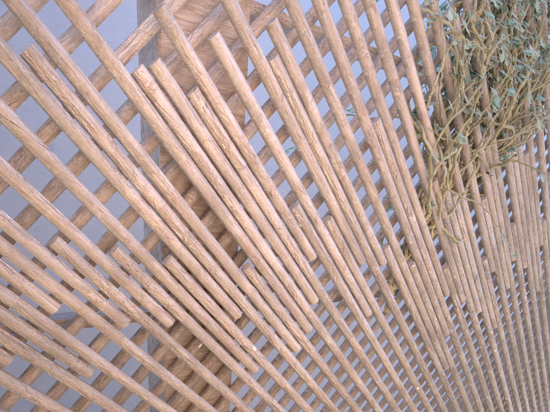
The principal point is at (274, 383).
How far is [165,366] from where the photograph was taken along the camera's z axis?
4.45 ft

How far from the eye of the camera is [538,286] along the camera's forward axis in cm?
251

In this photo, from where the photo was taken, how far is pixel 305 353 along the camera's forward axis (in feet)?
5.46

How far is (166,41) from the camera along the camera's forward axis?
1.03m

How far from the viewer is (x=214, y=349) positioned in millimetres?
1333

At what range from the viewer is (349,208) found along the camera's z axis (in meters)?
1.44

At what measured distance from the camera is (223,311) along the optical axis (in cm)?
137

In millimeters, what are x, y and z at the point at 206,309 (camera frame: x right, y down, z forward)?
(-198, -215, 1281)

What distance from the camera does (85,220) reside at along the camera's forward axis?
104 cm

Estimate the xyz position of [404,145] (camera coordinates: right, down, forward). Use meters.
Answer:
(0.94, -1.74, 3.23)

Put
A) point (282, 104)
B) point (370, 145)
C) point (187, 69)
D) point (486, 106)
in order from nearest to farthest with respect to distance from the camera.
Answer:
point (187, 69)
point (282, 104)
point (370, 145)
point (486, 106)

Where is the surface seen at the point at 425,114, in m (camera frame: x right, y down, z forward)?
(0.51, -0.91, 1.49)

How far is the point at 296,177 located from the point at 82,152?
0.58 meters

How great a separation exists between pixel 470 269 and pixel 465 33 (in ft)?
2.89

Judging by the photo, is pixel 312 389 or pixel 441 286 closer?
pixel 312 389

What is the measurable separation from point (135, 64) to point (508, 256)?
2.09m

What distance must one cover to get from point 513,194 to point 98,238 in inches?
83.0

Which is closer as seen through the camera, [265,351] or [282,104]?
[282,104]

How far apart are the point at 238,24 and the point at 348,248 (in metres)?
0.70

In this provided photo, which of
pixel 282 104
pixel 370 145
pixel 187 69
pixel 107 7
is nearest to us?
pixel 107 7

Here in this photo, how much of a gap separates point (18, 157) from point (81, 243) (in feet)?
0.65

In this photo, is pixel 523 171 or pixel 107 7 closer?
pixel 107 7

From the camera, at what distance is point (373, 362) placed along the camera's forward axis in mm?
1970
